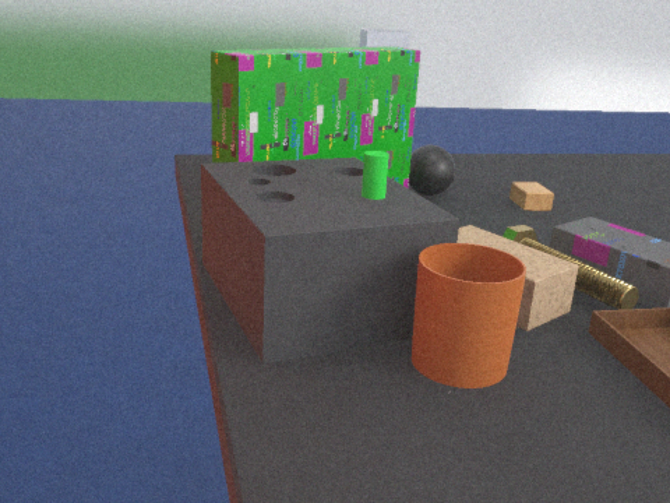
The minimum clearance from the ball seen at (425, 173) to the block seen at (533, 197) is 62 millimetres.
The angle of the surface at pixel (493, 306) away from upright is 1°.
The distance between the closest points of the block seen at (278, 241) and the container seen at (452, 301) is 4 millimetres.
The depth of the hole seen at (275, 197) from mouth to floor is 5 millimetres.
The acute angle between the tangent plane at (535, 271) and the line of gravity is 90°.
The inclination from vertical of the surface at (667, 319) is 1°.
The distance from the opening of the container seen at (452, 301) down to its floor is 58 millimetres.
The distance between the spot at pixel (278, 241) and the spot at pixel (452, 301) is 97 millimetres.
